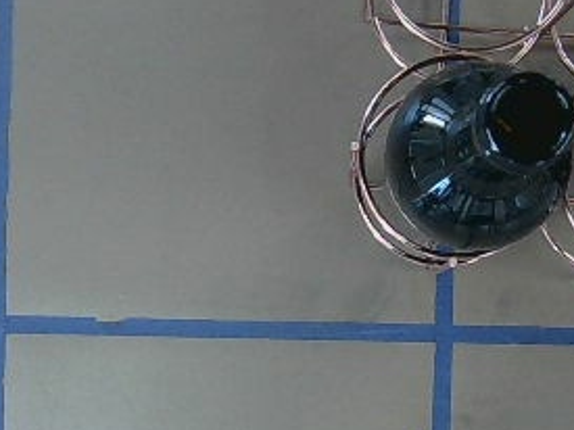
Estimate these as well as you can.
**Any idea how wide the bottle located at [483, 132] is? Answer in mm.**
68 millimetres

